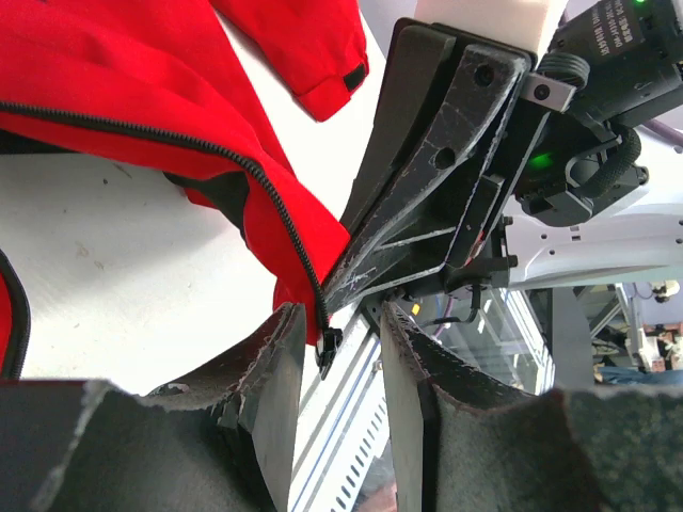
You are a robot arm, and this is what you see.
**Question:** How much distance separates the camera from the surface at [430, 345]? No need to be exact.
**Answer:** 0.10 m

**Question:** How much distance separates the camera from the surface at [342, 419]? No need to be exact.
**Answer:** 0.41 m

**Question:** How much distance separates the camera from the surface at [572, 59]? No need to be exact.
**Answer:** 0.17 m

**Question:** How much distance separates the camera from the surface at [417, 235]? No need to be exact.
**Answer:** 0.19 m

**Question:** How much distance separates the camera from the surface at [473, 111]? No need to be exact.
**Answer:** 0.16 m

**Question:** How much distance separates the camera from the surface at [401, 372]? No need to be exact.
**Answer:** 0.09 m

